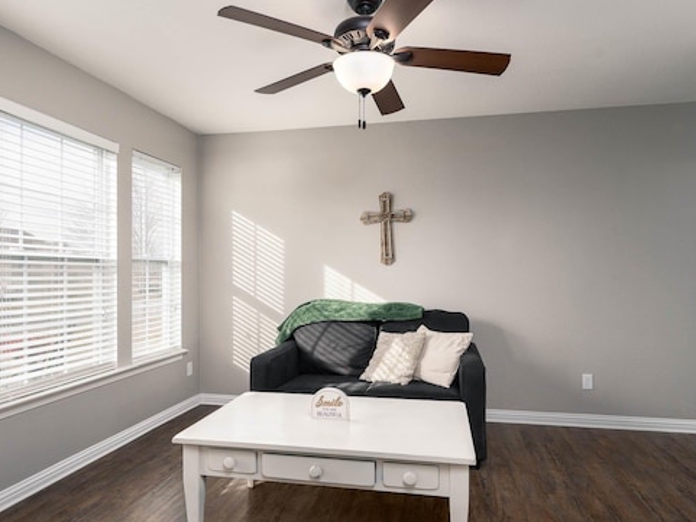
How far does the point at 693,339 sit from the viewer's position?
329 cm

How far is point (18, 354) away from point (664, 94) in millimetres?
4579

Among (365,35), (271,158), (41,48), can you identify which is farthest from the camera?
(271,158)

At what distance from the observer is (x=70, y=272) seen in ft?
9.42

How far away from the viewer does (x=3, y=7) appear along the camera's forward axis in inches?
90.8

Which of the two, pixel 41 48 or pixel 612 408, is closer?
pixel 41 48

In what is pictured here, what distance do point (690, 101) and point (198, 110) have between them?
383cm

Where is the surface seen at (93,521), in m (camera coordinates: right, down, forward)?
(-1.26, 1.30, 2.20)

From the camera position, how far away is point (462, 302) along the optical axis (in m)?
3.68

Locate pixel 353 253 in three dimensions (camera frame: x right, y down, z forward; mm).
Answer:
(59, -59, 3914)

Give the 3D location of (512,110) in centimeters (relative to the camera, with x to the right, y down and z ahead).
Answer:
(134, -121, 358)

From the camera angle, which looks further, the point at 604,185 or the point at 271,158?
the point at 271,158

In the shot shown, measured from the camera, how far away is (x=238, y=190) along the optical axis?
165 inches

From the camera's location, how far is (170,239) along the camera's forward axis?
12.8 ft

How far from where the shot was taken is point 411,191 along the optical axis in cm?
382

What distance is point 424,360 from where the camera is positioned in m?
3.08

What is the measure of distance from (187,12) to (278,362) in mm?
2146

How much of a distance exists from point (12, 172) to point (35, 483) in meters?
1.74

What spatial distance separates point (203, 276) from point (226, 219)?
589 mm

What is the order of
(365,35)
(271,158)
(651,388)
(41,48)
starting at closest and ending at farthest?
(365,35), (41,48), (651,388), (271,158)

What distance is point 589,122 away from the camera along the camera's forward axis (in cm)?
352

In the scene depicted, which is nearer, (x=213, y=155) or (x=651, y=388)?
(x=651, y=388)

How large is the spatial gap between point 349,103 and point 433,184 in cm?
97
